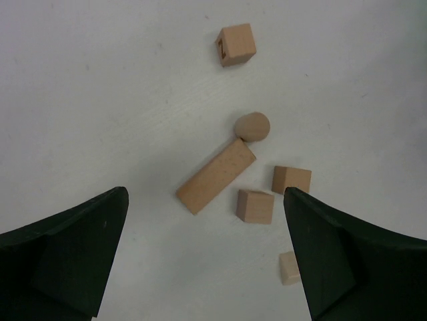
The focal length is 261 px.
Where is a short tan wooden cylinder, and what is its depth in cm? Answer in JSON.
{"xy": [252, 125], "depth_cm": 26.6}
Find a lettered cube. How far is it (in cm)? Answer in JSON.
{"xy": [236, 44], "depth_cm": 26.2}
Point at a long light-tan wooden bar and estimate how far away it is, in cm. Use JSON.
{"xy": [215, 175], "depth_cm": 27.4}
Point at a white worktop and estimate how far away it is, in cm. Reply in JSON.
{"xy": [100, 87], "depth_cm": 26.4}
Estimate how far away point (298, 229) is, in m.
0.13
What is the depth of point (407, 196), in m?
0.34
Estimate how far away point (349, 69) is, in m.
0.32
